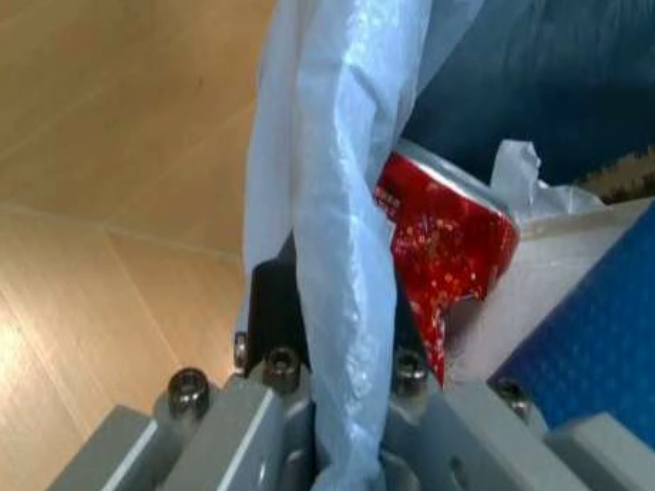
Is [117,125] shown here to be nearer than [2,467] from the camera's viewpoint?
No

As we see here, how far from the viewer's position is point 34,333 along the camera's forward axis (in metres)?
0.579

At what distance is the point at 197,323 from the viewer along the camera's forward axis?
669 millimetres

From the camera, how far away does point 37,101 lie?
64.1 centimetres

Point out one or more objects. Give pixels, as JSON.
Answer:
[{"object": "red wrapper", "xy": [450, 245]}, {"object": "bag", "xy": [348, 162]}]

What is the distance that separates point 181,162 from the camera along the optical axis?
709 millimetres

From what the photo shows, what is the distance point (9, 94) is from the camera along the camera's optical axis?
0.627 metres

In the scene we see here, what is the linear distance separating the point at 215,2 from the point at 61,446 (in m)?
0.581

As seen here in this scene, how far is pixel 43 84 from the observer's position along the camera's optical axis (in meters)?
0.649

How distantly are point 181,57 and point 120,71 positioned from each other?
0.100 metres

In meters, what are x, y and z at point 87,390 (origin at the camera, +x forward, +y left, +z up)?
(0.590, 0.322, -0.146)

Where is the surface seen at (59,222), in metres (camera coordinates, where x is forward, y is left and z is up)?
(0.619, 0.379, 0.025)

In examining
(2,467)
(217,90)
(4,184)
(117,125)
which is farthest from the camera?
(217,90)

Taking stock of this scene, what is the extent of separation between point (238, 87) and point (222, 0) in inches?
5.02

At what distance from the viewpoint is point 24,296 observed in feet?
1.911

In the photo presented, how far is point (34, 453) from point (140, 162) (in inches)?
13.11

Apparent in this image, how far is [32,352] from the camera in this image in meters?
0.572

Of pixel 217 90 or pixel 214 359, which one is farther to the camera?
pixel 217 90
